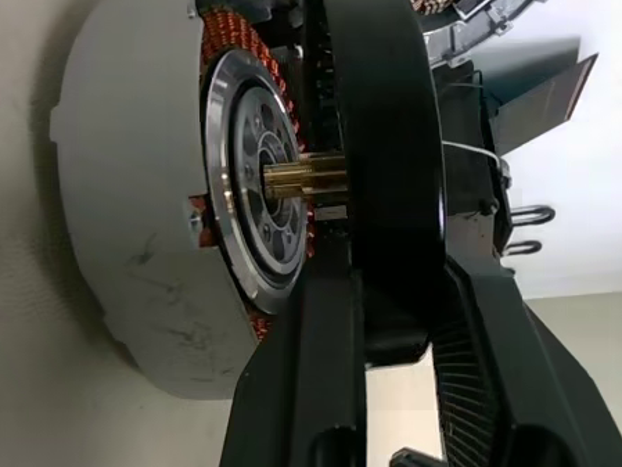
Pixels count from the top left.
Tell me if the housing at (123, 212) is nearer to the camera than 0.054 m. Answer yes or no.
no
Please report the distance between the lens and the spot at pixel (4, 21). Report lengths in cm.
roughly 8.6 cm
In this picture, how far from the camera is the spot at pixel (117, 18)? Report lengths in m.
roughly 0.092 m
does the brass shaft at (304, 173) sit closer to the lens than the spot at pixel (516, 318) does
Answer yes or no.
no
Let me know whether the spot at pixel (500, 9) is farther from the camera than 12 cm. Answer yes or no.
yes
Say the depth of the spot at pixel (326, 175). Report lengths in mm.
roughly 107 mm
